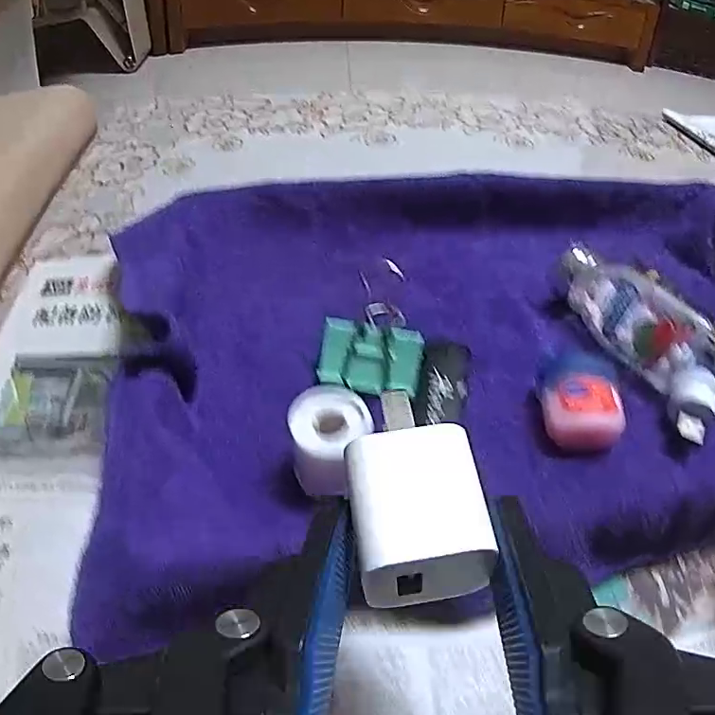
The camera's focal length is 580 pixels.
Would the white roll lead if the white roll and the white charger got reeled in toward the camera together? No.
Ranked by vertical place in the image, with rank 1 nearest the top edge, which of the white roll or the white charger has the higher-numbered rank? The white charger.
